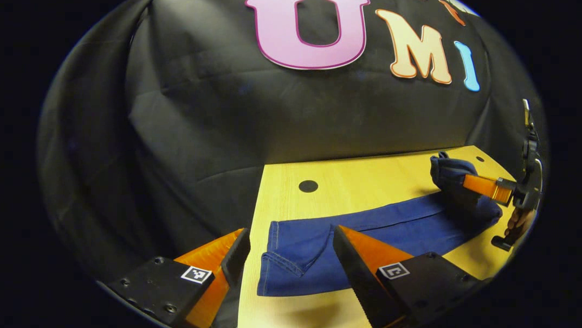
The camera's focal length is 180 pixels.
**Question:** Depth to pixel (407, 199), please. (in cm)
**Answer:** ~37.9 cm

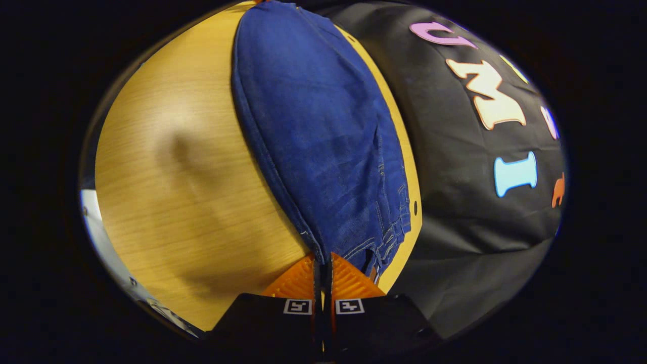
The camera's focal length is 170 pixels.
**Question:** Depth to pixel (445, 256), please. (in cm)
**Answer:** ~56.4 cm

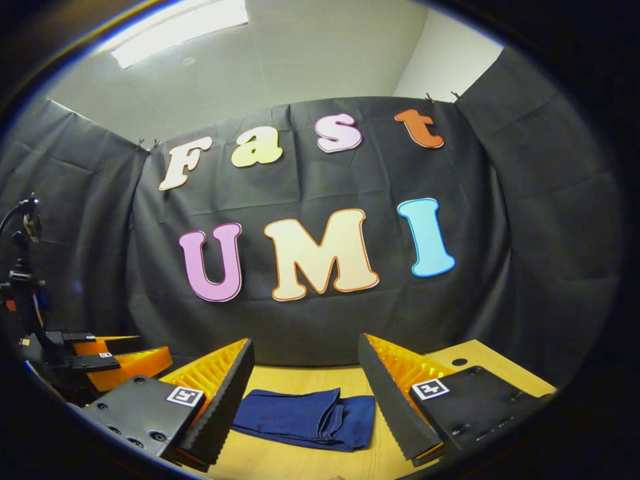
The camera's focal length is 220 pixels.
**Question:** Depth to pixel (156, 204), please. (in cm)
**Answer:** ~80.4 cm

